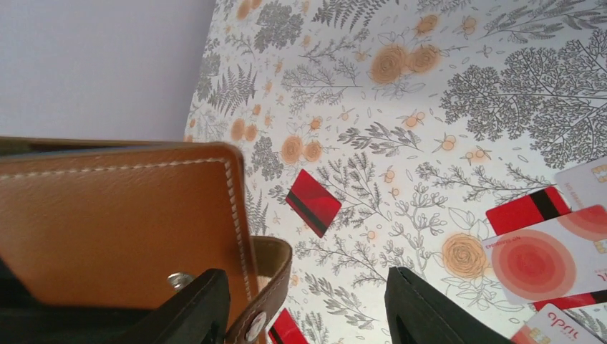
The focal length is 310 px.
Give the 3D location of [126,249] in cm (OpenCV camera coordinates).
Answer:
(-5.4, 2.3, 9.2)

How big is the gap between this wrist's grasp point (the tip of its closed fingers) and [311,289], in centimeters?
31.3

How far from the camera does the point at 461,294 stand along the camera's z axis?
0.898ft

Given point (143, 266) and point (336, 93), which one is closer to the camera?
point (143, 266)

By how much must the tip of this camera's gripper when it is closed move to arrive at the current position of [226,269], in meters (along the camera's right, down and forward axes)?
(-0.028, -0.002, 0.006)

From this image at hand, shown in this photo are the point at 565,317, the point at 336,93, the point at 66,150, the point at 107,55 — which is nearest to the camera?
the point at 66,150

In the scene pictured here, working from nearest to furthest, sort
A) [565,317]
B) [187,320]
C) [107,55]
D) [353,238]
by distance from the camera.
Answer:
[187,320] < [565,317] < [353,238] < [107,55]

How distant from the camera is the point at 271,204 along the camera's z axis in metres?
0.46

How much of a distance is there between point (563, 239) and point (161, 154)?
28.3cm

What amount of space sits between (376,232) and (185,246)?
0.27m

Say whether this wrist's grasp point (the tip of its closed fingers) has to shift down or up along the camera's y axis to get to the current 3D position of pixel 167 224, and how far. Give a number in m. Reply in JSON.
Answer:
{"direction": "up", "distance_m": 0.019}

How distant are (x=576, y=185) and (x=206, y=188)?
0.27 metres

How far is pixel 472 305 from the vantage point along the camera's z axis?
10.51 inches

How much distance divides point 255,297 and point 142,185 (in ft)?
0.18

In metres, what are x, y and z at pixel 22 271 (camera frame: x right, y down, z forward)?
(-0.088, 0.030, 0.095)

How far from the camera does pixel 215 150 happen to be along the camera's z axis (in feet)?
0.26

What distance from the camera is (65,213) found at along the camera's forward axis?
83 mm

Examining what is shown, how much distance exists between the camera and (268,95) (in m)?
0.50

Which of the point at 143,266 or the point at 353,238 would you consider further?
the point at 353,238

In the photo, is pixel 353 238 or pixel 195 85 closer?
pixel 353 238

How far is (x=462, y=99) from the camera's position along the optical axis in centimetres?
29.4

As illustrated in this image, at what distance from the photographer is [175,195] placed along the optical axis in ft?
0.28

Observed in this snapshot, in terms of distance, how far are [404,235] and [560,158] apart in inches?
5.76

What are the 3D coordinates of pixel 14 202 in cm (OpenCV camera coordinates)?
(-7.5, 0.7, 7.9)

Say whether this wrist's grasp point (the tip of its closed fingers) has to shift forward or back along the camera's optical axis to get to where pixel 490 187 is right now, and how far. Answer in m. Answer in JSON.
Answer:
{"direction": "forward", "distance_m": 0.174}

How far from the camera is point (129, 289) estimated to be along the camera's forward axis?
0.338ft

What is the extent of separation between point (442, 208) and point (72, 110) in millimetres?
658
